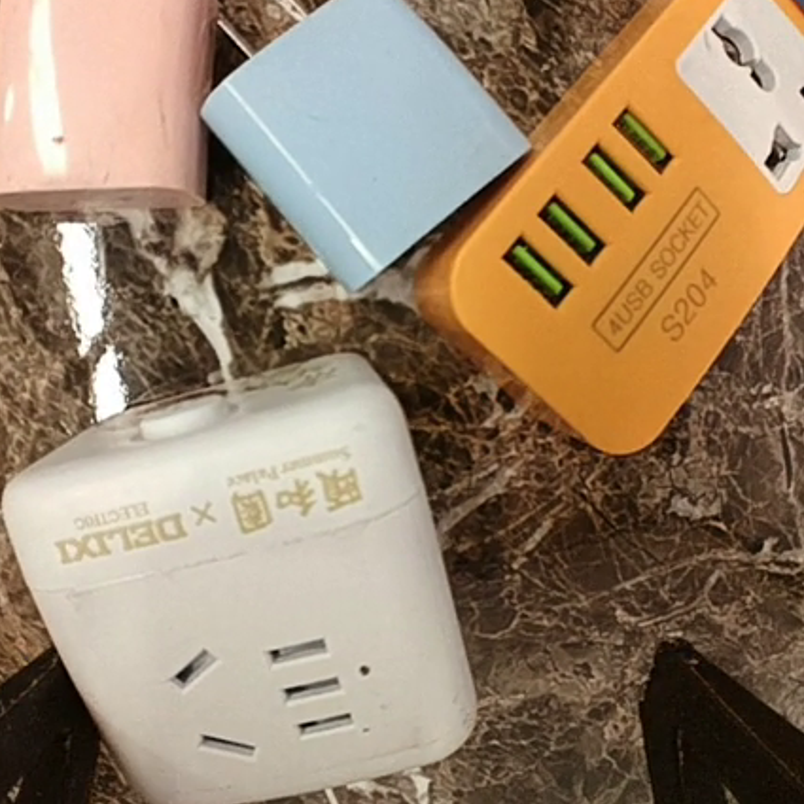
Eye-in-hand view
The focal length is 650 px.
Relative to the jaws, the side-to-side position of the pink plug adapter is 46 mm to the left.
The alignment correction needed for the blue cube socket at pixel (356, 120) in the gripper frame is 3 mm to the left and 79 mm up.
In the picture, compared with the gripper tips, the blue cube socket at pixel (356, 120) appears higher.
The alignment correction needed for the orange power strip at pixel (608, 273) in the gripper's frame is 38 mm to the right and 56 mm up.
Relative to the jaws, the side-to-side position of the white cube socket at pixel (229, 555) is 18 mm to the left.
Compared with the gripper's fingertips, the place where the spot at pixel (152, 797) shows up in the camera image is lower.
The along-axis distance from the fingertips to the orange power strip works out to 37 mm.
